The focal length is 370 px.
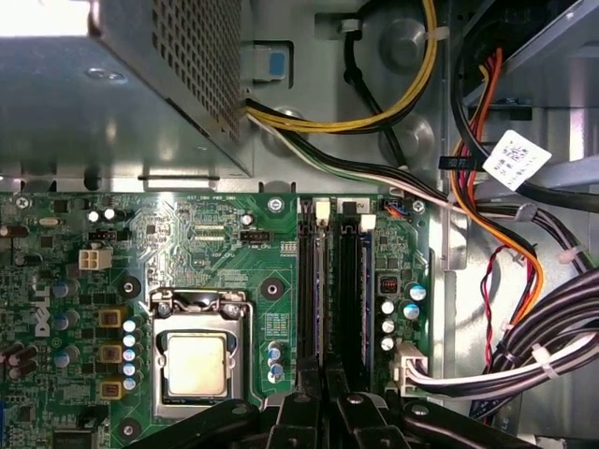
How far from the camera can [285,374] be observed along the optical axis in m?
0.190

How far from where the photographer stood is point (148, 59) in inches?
2.63

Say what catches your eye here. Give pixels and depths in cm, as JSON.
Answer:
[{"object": "processor socket", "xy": [196, 360], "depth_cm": 18.5}]

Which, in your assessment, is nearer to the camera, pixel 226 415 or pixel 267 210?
pixel 226 415

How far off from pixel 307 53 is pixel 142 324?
167 mm

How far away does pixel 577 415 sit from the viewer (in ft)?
0.667

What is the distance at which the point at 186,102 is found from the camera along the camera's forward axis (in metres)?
0.089

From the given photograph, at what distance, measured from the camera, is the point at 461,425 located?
3.67 inches

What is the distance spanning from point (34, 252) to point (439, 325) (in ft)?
0.709

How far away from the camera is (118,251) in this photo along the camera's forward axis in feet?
0.630

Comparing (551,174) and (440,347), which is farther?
(440,347)

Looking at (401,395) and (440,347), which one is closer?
(401,395)

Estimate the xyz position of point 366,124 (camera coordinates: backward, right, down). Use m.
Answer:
(-0.164, 0.030, -0.046)

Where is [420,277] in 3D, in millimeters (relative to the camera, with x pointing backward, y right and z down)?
(-187, 62, 25)

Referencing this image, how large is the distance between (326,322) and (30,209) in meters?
0.165

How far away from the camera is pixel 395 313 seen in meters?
0.182

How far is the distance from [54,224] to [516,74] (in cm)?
23.0

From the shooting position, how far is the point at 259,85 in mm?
201
